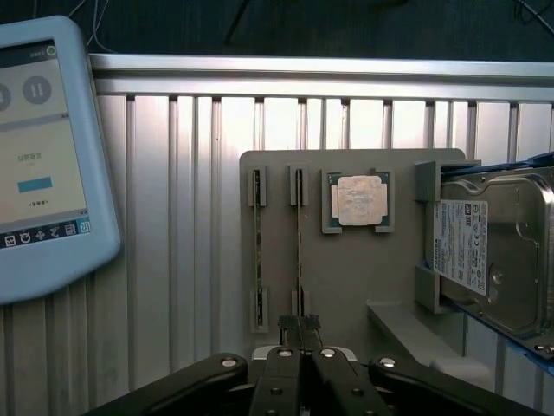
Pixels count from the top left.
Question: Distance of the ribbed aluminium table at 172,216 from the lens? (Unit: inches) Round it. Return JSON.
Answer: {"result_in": 13}

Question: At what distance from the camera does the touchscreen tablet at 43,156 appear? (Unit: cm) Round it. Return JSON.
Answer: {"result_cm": 29}

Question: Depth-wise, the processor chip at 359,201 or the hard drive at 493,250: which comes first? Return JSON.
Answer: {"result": "hard drive"}

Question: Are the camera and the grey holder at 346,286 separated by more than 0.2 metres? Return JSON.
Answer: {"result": true}

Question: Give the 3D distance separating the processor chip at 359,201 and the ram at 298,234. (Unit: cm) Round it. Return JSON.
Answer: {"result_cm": 6}

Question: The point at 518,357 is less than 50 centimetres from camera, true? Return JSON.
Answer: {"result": true}

